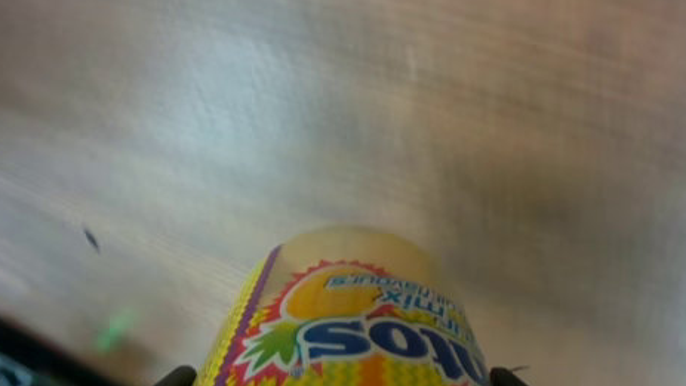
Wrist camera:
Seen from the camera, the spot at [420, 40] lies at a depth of 12.3 centimeters.
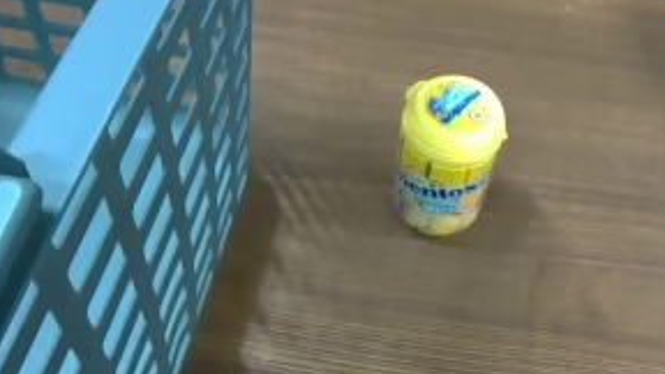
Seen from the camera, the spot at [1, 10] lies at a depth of 46.4 centimeters.
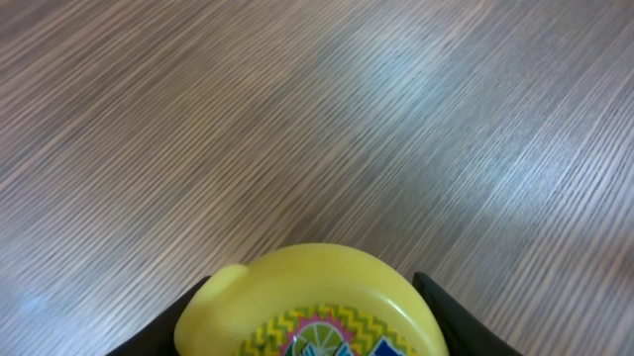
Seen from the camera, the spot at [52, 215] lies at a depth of 14.0 centimeters.
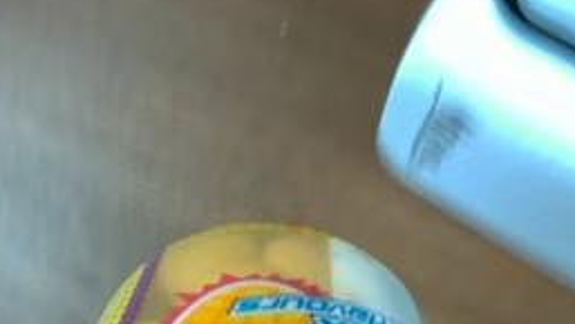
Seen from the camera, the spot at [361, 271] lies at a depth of 11.1 centimeters.
